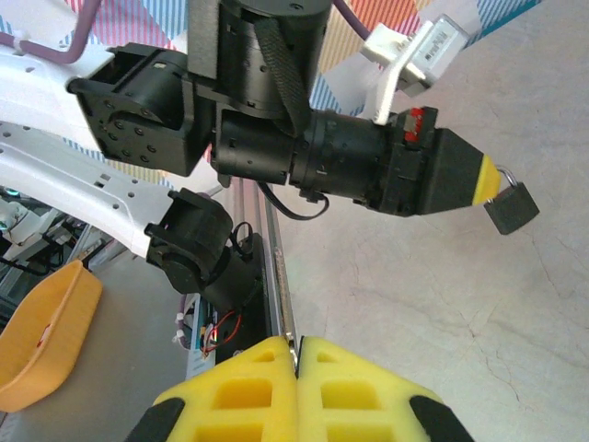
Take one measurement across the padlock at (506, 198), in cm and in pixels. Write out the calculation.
Real size ≈ 3.2 cm
Edges: (487, 210), (525, 187)
Apparent size = √((525 - 487)² + (210 - 187)²) = 44 px
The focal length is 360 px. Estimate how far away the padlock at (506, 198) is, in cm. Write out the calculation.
Distance = focal length · real size / apparent size = 360 · 3.2 / 44 = 26.2 cm
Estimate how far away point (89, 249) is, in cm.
80.9
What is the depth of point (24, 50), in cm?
24.3
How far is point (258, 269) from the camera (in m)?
0.460
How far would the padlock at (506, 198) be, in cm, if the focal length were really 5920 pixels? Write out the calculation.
Distance = focal length · real size / apparent size = 5920 · 3.2 / 44 = 430.5 cm
